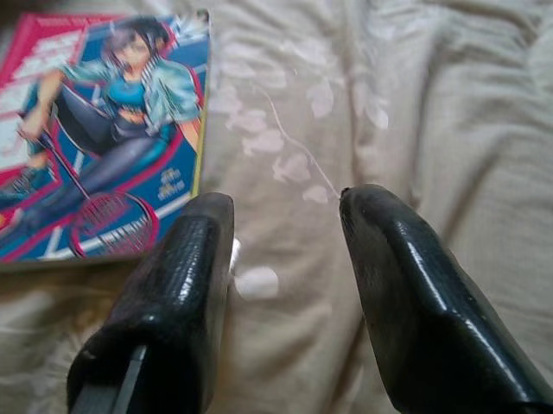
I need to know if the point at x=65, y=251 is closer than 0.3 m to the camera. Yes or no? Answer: yes
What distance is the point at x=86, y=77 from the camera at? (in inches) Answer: 9.7
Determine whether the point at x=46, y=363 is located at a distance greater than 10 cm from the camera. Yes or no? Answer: yes
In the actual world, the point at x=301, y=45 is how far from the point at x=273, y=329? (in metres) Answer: 0.223
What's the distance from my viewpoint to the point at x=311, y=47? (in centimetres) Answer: 28.2
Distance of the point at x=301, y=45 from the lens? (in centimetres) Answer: 28.2
